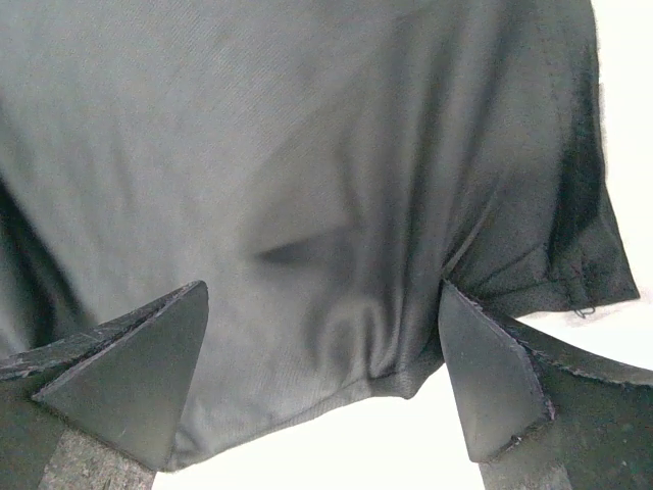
[INFO] fingertip distance (the black cloth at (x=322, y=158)): 49 mm
